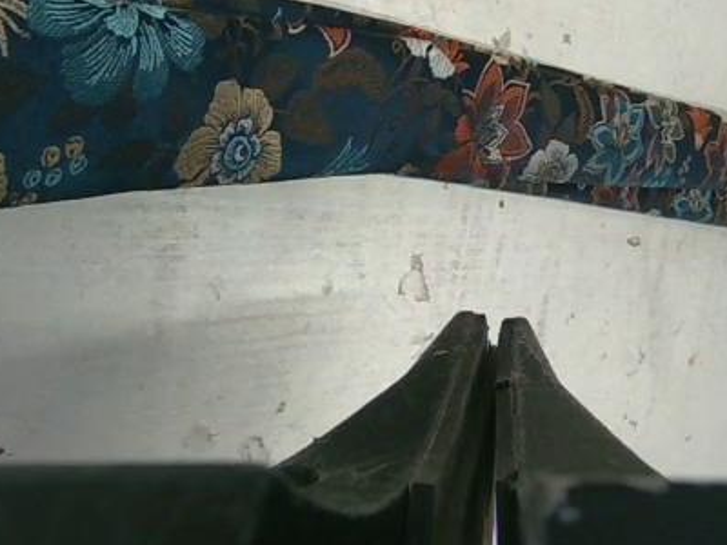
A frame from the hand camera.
Query: Okay, how far behind point [362, 469] does point [409, 20] sit (m)?
Result: 0.116
Query: quick q: point [220, 302] under 0.3 meters from the cam?
Result: yes
Query: Depth comparison between point [395, 415] and point [466, 184]: which is farther?
Result: point [466, 184]
Query: Could you tell me how far apart point [409, 20] and point [75, 347] really are (m)?
Result: 0.106
Query: depth check: point [75, 347] beyond point [244, 331]?
Result: no
